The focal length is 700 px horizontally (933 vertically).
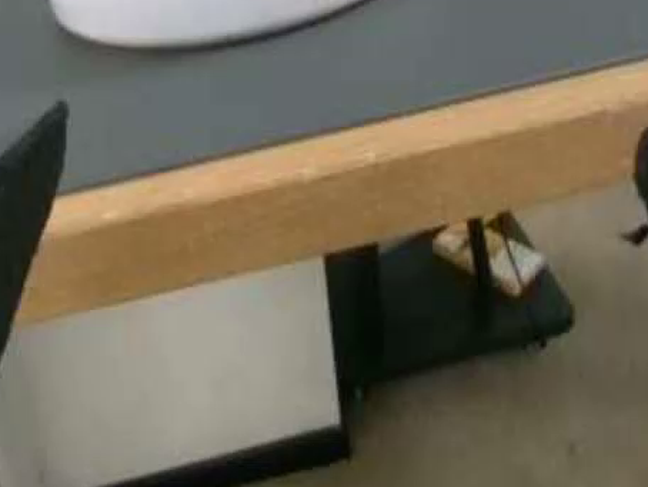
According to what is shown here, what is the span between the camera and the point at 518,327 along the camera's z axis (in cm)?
124.1

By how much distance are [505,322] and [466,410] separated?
13.6cm

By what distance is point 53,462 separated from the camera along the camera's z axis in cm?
110.7

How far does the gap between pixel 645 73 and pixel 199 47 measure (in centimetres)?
17.5

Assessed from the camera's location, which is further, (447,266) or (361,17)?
(447,266)

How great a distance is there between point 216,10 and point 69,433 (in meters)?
0.931

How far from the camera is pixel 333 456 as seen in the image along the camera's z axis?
1.198 m

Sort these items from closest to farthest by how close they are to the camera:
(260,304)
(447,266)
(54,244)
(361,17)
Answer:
(54,244) < (361,17) < (260,304) < (447,266)

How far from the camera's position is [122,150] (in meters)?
0.243

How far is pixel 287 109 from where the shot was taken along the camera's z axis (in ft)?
0.825

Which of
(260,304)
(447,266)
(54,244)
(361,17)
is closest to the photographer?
(54,244)

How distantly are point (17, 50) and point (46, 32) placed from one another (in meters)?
0.018

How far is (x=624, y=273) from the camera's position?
1452mm

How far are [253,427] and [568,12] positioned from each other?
0.946 metres

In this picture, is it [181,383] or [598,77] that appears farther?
[181,383]

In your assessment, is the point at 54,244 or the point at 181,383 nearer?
the point at 54,244

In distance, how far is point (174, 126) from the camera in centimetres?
25.2

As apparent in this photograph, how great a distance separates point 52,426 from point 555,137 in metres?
1.011

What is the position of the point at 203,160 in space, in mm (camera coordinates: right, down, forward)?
(-41, -21, 235)

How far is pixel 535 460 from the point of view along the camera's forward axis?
116.6cm

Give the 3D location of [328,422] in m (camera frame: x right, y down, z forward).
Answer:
(0.007, 0.217, 1.173)

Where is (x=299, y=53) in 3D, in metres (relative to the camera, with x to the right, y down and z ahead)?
(-0.010, -0.059, 0.282)

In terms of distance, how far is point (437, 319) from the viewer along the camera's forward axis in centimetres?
127.1
